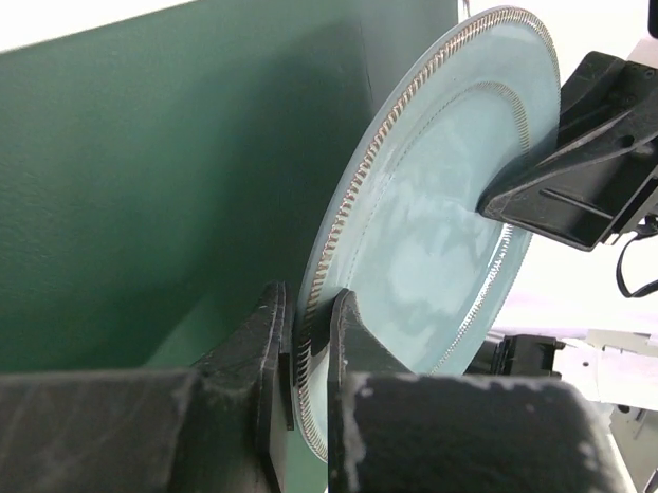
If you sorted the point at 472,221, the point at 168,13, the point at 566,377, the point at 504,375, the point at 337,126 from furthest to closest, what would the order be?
the point at 504,375
the point at 566,377
the point at 472,221
the point at 337,126
the point at 168,13

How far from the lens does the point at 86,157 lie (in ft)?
0.343

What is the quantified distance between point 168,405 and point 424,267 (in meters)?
0.200

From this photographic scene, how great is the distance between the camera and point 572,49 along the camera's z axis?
0.566 m

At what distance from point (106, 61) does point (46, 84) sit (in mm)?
17

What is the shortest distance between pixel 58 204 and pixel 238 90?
0.072 m

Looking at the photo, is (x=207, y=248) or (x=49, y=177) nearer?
(x=49, y=177)

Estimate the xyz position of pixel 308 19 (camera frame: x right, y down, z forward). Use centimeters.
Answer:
(-0.9, -9.6, 17.4)

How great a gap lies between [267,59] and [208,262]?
79 mm

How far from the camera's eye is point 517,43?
161 millimetres

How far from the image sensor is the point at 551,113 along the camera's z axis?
22.4cm

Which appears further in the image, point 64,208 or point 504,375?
point 504,375

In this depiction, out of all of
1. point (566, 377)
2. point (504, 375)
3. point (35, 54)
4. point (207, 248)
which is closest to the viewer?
point (35, 54)

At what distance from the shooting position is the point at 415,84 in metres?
0.121

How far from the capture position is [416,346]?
248 millimetres

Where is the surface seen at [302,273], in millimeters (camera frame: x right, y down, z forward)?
(-13, 13, 203)

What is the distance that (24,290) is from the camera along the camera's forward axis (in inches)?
3.83

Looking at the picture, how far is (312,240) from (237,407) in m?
0.165

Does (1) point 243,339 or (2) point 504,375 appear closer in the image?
(1) point 243,339

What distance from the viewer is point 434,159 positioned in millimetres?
179

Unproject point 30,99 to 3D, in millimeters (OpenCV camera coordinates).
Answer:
(-67, -33, 92)

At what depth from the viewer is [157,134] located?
0.396 feet
